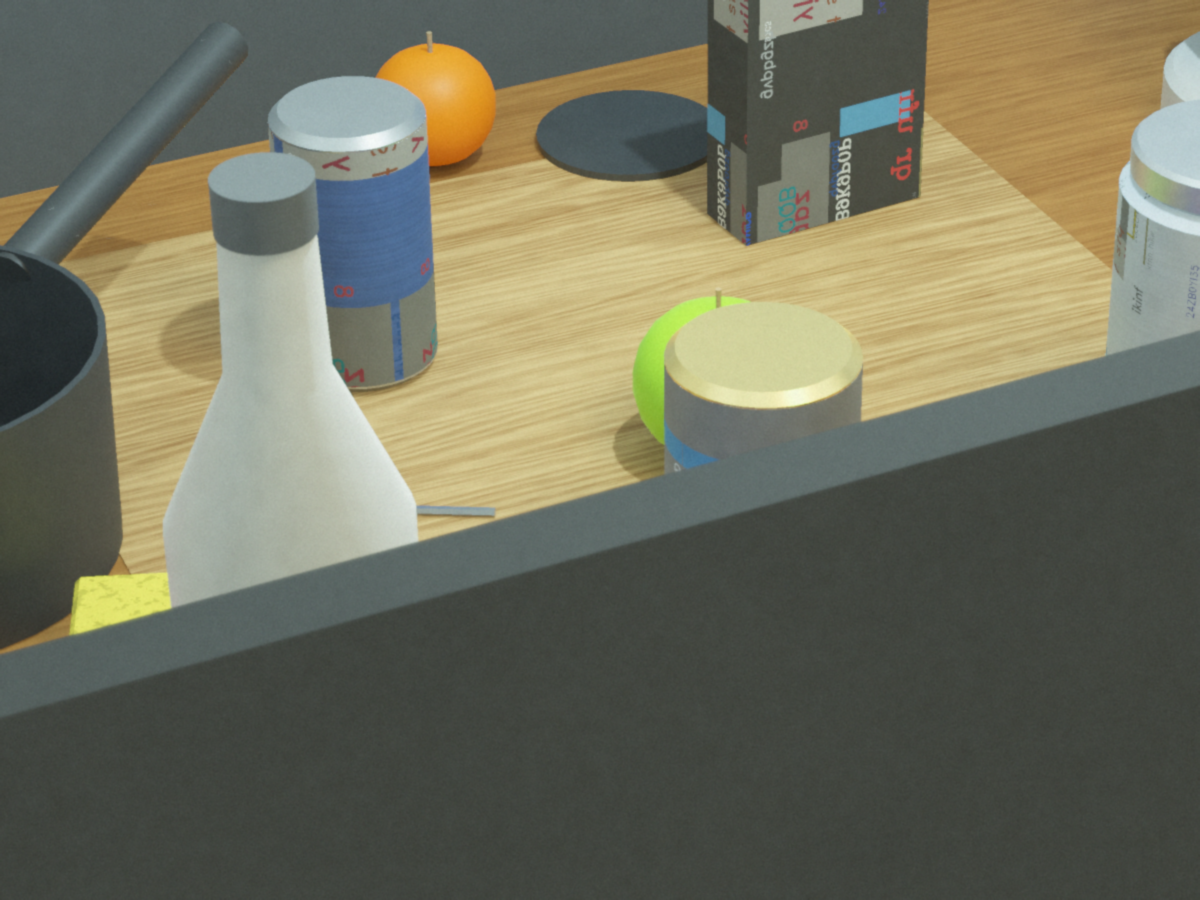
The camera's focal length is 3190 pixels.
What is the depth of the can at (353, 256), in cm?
135.1
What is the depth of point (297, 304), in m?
0.904
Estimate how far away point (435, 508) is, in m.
1.290
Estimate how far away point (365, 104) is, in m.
1.334
